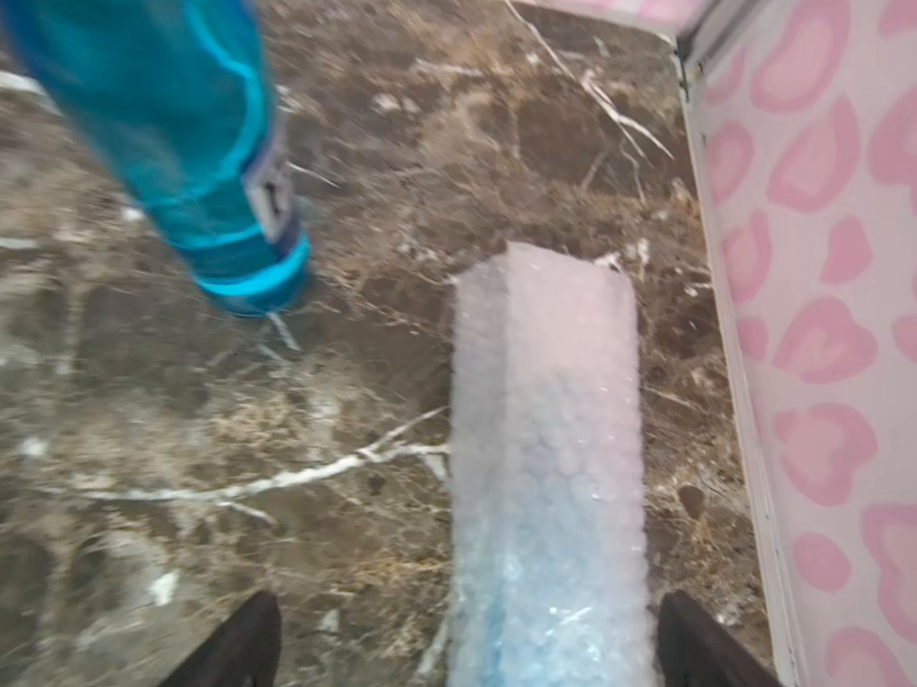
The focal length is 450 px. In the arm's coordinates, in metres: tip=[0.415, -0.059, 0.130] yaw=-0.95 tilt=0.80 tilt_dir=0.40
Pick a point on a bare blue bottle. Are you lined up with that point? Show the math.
Bare blue bottle: pixel (164, 132)
Where the gripper would land if lowered straight down: (411, 559)
Gap right in the image ≈ -0.076 m
Gap up in the image ≈ 0.101 m
Image right, in the arm's axes = (cos(yaw), sin(yaw)) = (cos(-0.95), sin(-0.95)) = (0.582, -0.813)
Image up, in the arm's axes = (-sin(yaw), cos(yaw)) = (0.813, 0.582)
Move = gap right × image right + gap up × image up = -0.076 × (0.582, -0.813) + 0.101 × (0.813, 0.582) = (0.038, 0.121) m
New position = tip + move = (0.415, -0.059) + (0.038, 0.121) = (0.453, 0.062) m
Length of the move = √(0.038² + 0.121²) = 0.127 m
Lined up (within 0.02 m)? 0.127 ≥ 0.02, so no
